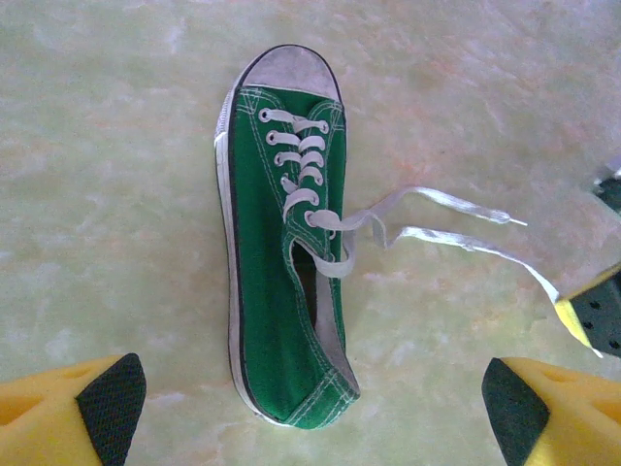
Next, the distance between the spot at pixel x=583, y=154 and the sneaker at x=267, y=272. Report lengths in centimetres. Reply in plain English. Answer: Close to 40.5 centimetres.
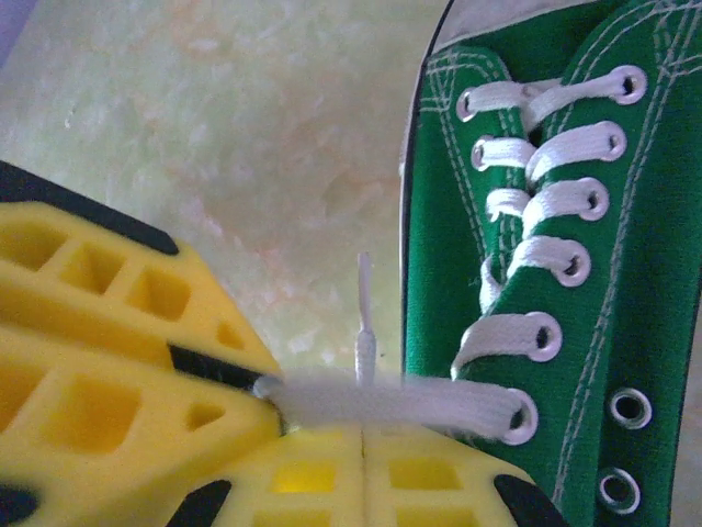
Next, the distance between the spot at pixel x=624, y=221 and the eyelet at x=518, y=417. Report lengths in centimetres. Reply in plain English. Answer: Close to 5.2 centimetres.
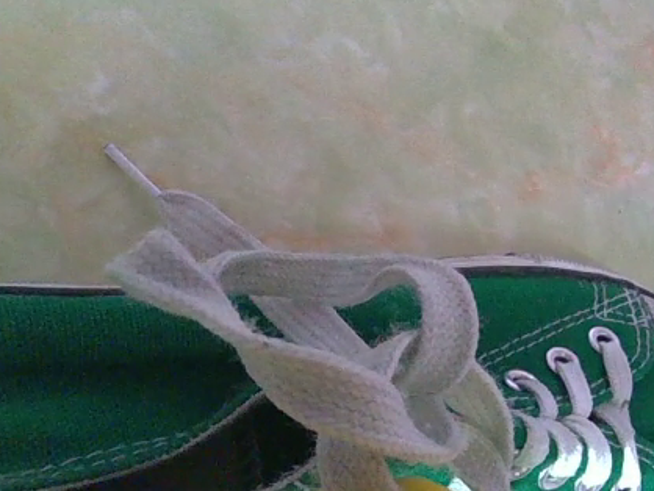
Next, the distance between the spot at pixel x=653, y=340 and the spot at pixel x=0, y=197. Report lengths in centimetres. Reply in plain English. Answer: Close to 17.5 centimetres.
